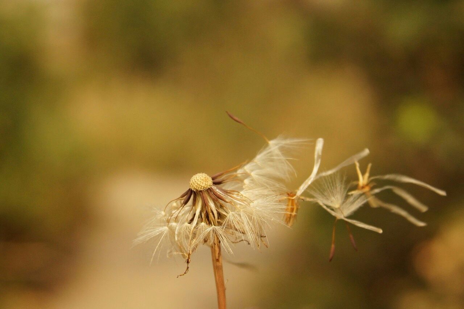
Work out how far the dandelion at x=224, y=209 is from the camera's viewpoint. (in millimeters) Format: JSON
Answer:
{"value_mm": 133}
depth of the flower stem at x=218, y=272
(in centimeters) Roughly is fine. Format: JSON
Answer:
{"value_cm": 13}
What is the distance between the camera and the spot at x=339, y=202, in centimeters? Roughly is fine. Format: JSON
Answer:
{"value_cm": 14}
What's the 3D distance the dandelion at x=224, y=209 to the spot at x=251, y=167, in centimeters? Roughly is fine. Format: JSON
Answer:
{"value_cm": 2}
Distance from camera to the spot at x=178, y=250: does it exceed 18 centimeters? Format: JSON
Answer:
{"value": false}
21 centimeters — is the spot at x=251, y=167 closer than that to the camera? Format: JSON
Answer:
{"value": true}
